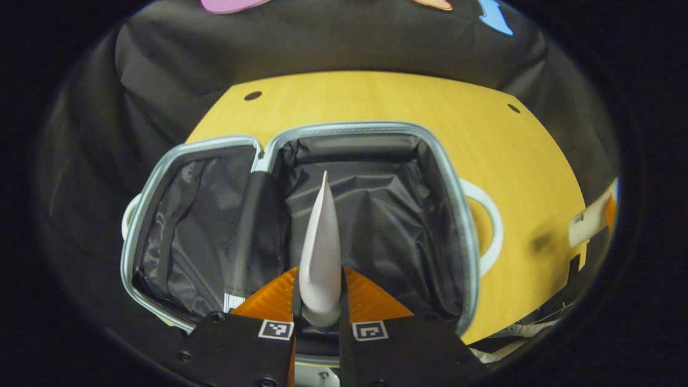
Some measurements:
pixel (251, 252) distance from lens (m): 0.167
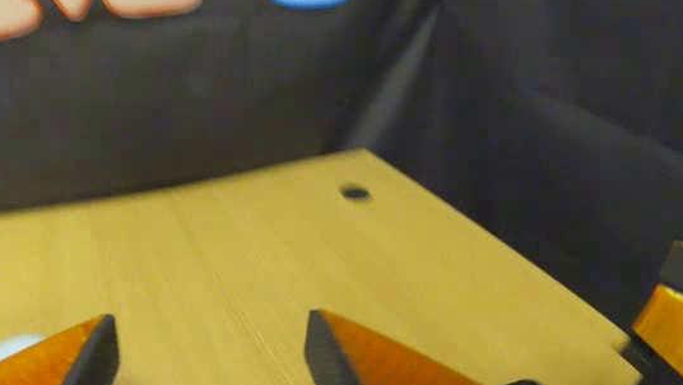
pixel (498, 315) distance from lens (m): 0.496
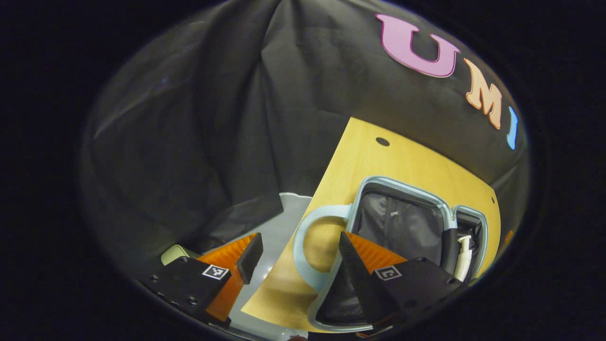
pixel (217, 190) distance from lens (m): 0.582
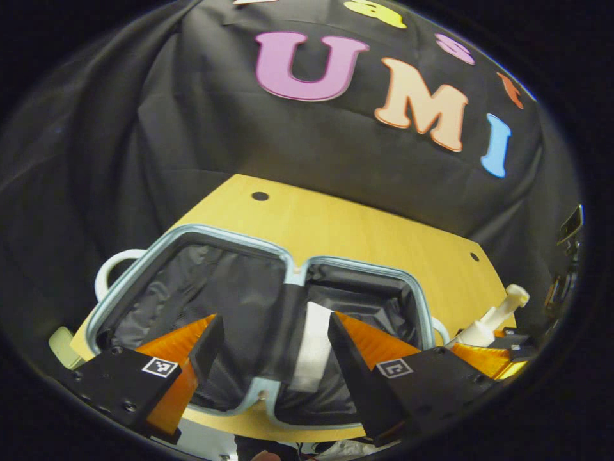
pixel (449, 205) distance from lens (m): 0.648
